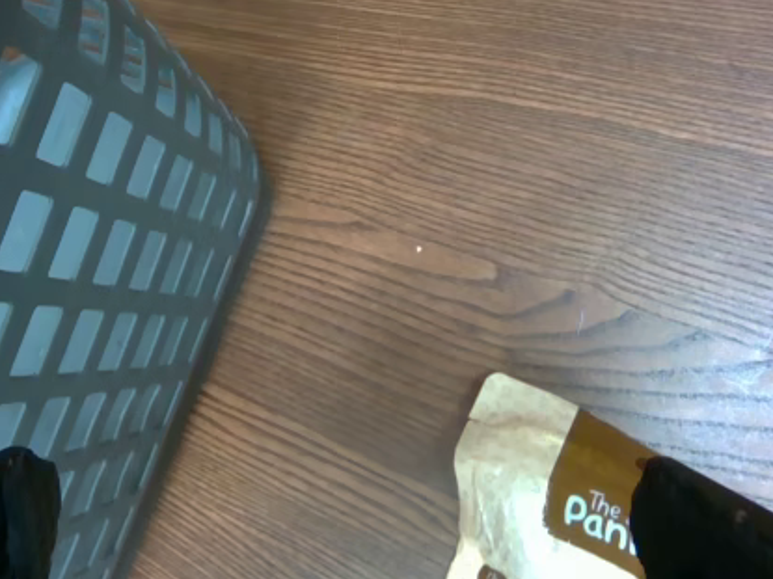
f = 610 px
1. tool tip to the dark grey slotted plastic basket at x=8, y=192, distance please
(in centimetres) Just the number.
13.7
